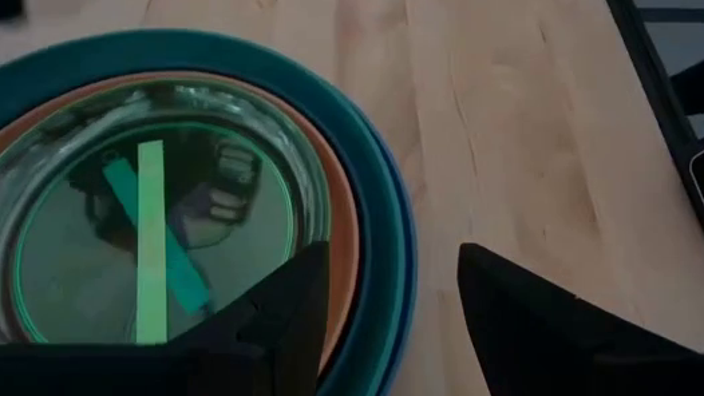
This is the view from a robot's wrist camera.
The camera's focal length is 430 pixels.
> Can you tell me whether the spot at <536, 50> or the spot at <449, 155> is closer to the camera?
The spot at <449, 155> is in front.
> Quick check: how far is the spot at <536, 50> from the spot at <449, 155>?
Straight line: 11.4 centimetres.
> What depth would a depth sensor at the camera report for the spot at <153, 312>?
18.5 centimetres or so.
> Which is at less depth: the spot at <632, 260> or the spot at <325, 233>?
I'd say the spot at <325, 233>.
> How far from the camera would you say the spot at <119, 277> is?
Estimated at 19.5 centimetres.
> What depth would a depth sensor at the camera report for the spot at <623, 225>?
It's about 23.7 centimetres away.
